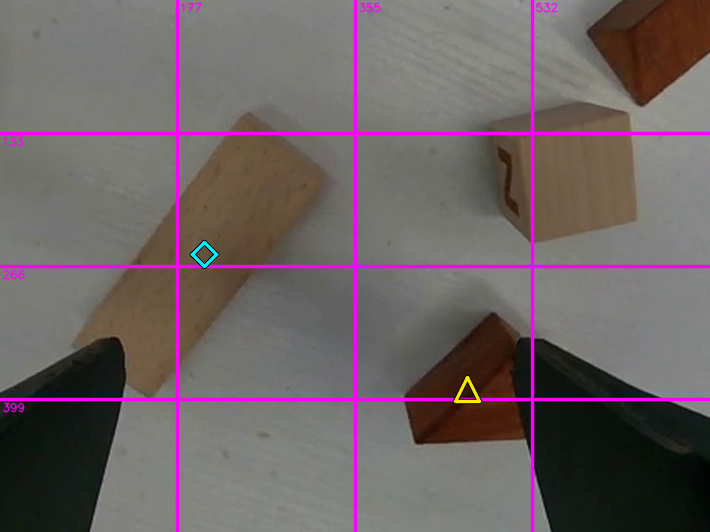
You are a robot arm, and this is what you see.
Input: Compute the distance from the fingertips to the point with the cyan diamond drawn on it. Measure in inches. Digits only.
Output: 2.6
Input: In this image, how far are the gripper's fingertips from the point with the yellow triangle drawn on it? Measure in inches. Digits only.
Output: 2.5
